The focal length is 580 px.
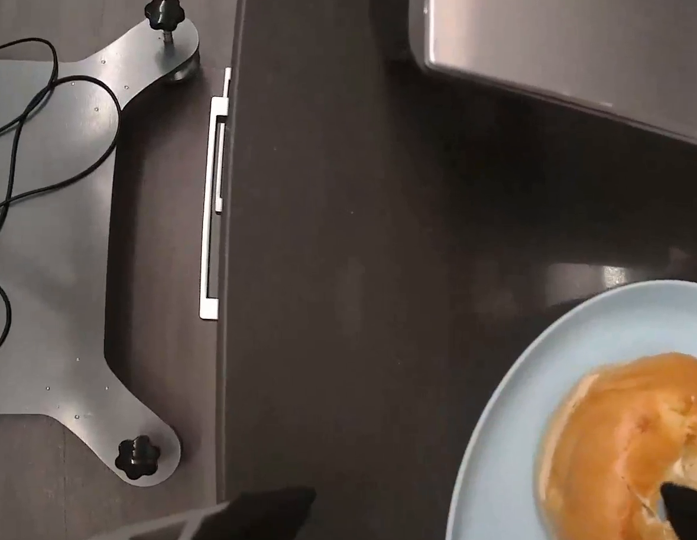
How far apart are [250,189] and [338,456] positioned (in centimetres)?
8.5

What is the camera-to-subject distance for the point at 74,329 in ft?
2.980

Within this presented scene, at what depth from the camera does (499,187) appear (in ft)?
0.665

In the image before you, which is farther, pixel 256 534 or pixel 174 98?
pixel 174 98

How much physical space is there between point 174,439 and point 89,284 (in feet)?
0.869

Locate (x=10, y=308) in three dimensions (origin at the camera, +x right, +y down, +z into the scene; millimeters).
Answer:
(-506, 50, 898)

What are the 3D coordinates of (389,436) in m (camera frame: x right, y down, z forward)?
(0.011, 0.051, 0.177)

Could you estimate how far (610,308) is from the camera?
0.614ft

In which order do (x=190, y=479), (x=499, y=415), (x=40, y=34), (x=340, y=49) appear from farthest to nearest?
(x=40, y=34), (x=190, y=479), (x=340, y=49), (x=499, y=415)

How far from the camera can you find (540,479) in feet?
0.557

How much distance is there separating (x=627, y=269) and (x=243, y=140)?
14.4 cm

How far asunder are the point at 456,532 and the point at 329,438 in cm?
4.8

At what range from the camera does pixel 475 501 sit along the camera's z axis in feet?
0.557

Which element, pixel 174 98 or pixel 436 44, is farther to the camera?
pixel 174 98

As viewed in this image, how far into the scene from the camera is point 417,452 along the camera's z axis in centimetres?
17.8

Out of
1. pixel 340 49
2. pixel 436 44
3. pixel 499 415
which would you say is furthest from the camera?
pixel 340 49

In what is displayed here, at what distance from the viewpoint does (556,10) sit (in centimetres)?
13.1

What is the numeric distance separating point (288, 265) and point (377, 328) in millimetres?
33

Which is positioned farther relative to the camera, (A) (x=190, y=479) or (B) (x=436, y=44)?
(A) (x=190, y=479)

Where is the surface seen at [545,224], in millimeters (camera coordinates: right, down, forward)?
(70, -18, 203)

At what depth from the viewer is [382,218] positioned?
19.2 cm

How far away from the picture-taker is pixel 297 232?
0.185 metres

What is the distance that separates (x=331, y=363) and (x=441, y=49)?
3.82 inches
